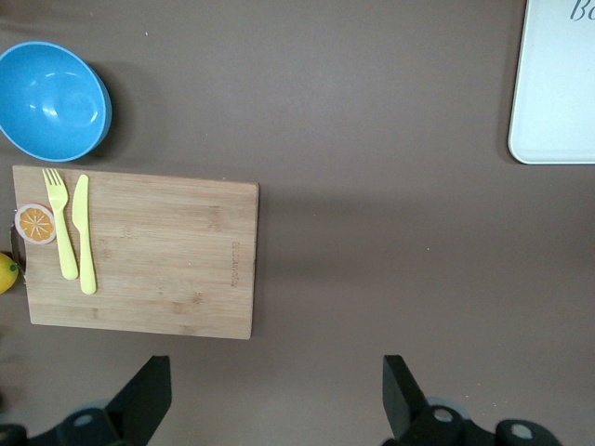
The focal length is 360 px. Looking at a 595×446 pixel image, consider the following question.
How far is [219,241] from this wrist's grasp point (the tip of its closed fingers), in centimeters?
35.8

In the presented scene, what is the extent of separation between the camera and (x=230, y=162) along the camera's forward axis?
49.3 centimetres

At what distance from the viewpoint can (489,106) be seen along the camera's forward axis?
18.97 inches

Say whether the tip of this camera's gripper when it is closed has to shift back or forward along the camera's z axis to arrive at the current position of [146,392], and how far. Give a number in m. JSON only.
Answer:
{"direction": "back", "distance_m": 0.037}

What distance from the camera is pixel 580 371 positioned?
0.583 meters

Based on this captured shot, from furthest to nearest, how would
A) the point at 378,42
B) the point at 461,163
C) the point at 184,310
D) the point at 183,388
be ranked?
1. the point at 183,388
2. the point at 184,310
3. the point at 461,163
4. the point at 378,42

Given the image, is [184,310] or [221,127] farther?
[184,310]

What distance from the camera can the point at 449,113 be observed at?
0.483m

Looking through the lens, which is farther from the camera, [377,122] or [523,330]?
[523,330]

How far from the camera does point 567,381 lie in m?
0.588

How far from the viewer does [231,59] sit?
462 mm

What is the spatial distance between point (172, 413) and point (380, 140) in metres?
0.543

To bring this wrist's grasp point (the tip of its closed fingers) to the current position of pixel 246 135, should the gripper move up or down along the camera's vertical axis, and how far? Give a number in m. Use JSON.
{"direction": "up", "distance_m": 0.186}

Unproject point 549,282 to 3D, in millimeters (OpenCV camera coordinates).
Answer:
(380, 84, 545)

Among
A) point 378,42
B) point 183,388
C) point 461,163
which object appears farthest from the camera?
point 183,388

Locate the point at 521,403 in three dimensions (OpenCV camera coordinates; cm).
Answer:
(36.9, 29.6, 59.7)

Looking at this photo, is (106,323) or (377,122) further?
(106,323)

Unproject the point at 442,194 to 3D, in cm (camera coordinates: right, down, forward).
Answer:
(20.2, -4.6, 50.9)

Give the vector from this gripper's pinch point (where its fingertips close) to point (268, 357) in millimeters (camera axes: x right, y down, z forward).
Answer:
(-41, 143, 403)

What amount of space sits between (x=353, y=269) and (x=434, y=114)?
0.798 feet

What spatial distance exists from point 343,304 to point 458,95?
33.5 centimetres

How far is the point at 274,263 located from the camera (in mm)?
530

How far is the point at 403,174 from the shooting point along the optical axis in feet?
1.645

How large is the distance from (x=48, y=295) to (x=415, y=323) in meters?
0.549

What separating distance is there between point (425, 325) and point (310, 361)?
19.0 centimetres

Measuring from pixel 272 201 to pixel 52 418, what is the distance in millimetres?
517

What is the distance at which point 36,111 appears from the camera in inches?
17.74
